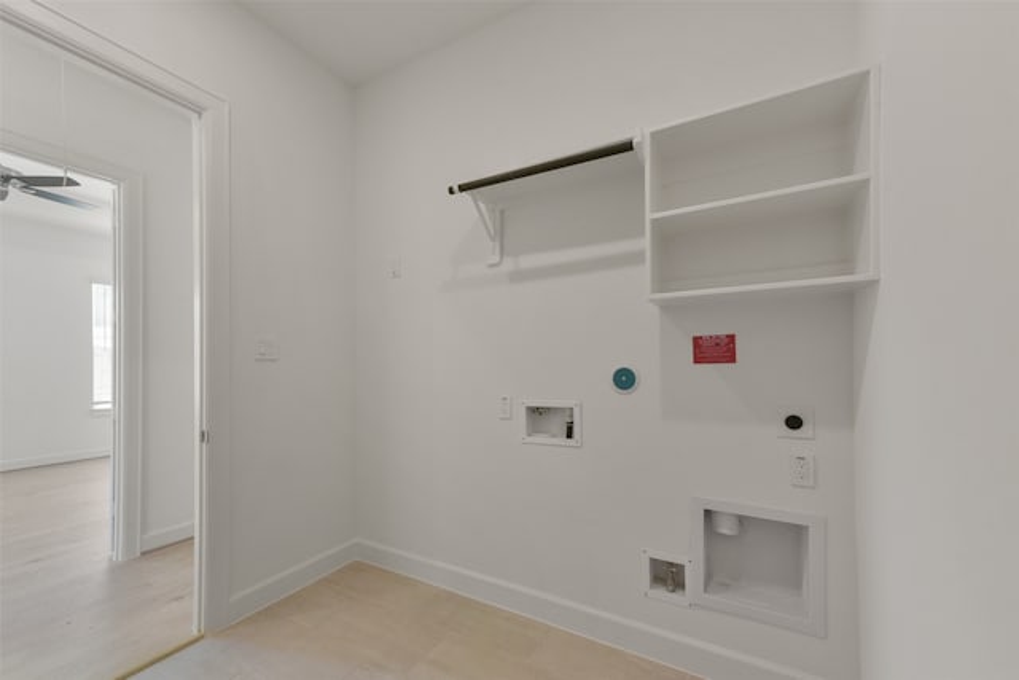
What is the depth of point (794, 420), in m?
1.489
